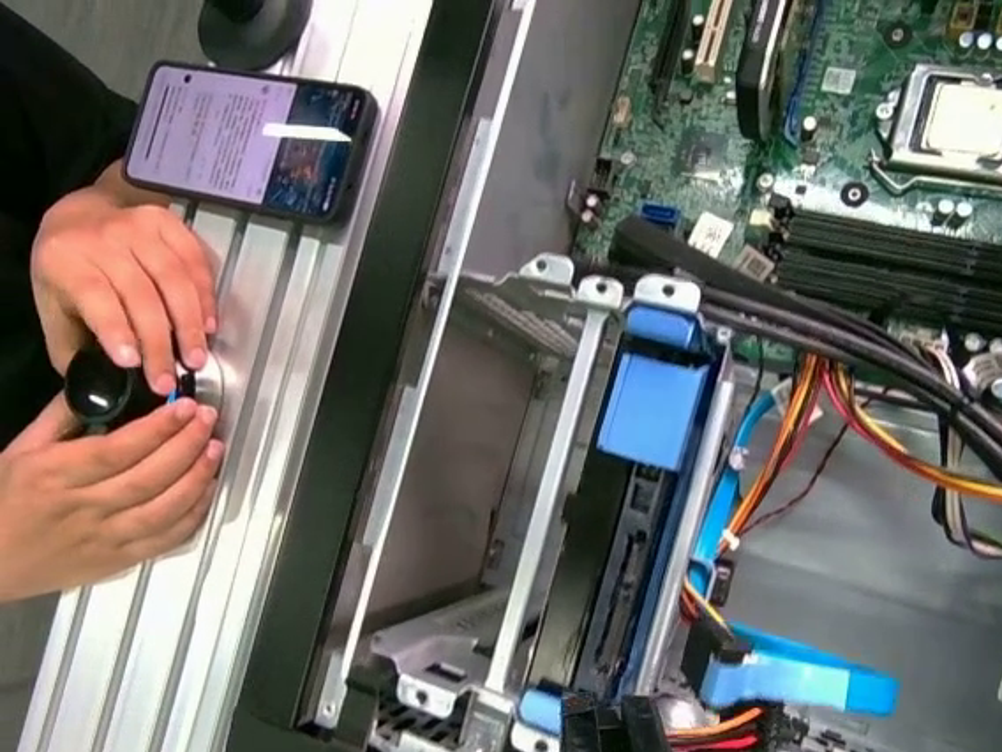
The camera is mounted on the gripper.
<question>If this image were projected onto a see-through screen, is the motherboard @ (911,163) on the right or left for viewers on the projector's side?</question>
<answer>right</answer>
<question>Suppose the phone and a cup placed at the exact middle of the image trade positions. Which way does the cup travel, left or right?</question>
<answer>left</answer>
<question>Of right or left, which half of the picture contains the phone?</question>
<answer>left</answer>
